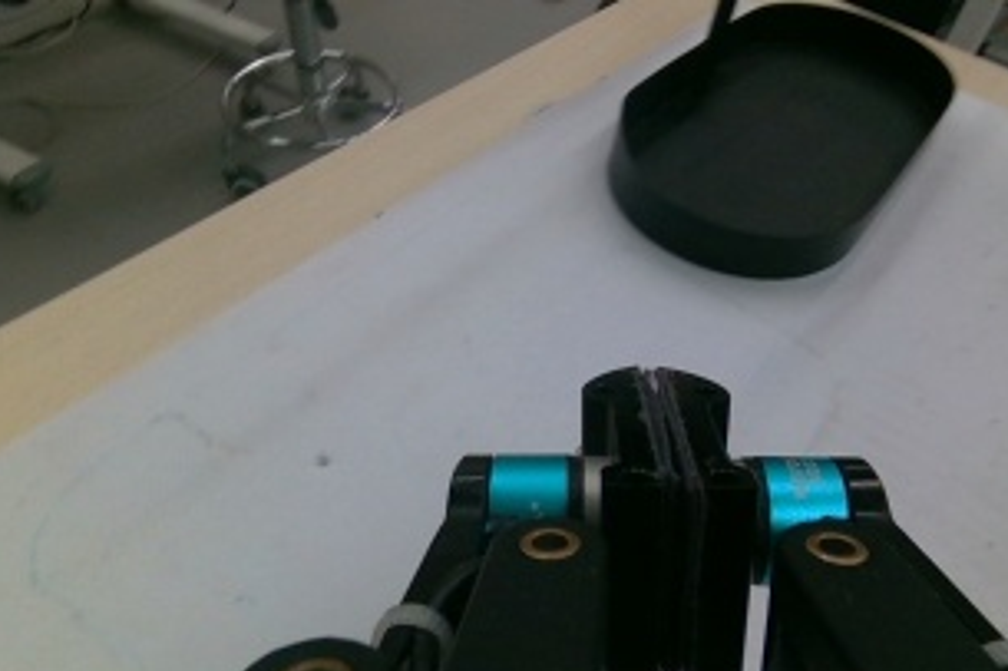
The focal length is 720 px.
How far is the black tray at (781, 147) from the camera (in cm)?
44.7
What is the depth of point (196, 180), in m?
1.325
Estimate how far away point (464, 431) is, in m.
0.295
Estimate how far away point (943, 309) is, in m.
0.378
